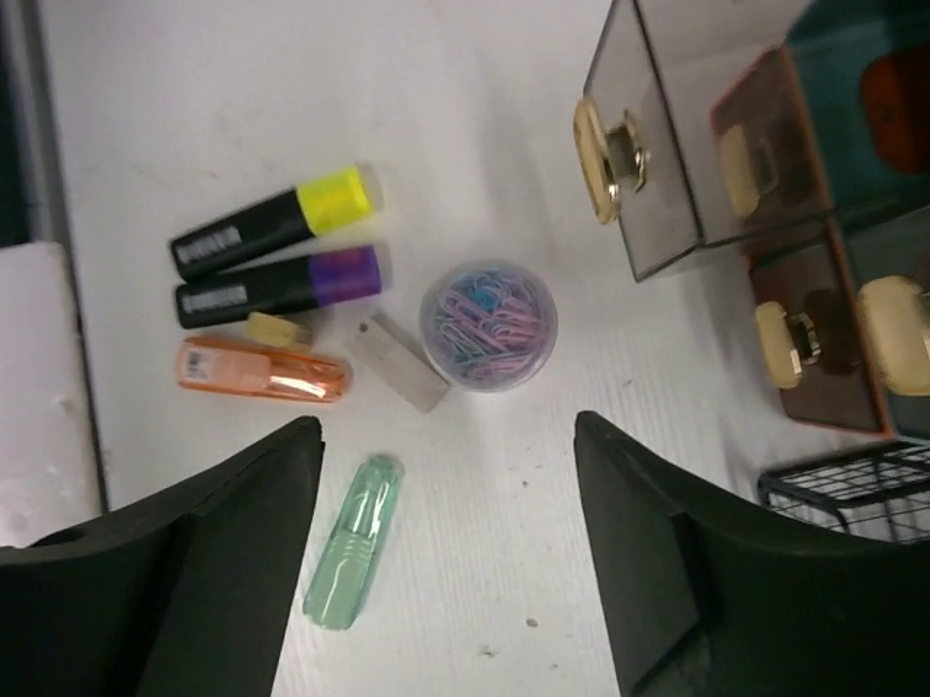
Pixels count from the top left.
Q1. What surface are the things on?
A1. They are on a white surface with a few small marks or specks.

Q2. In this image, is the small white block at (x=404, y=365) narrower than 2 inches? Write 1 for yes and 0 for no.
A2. 1

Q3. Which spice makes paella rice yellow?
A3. Saffron

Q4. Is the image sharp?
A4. No, the image is somewhat soft and blurry.

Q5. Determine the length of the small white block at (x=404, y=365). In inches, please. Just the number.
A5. 2

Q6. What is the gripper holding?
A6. The gripper isn't holding anything; its jaws are open and empty.

